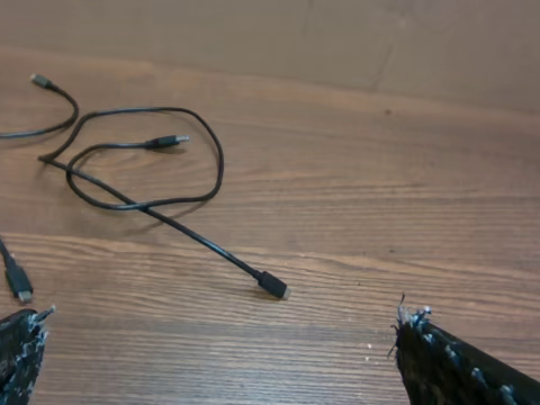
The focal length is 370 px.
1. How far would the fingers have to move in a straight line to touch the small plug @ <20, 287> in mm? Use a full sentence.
The Euclidean distance from the gripper fingertips to the small plug @ <20, 287> is 211 mm.
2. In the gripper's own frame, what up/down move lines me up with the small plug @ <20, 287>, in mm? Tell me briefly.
Move 90 mm down.
